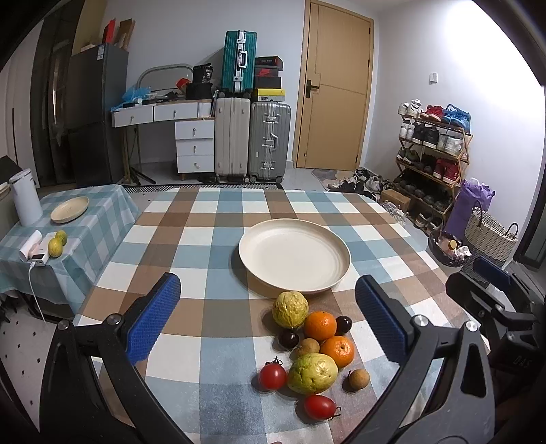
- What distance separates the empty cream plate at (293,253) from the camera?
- Roughly 46.6 centimeters.
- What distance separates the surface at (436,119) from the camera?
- Roughly 131.8 centimeters.
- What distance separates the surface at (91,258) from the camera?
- Roughly 63.5 centimeters.
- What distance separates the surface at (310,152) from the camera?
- Roughly 281.4 centimeters.
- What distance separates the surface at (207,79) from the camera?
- Roughly 180.0 centimeters.
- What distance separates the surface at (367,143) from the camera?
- Roughly 290.6 centimeters.
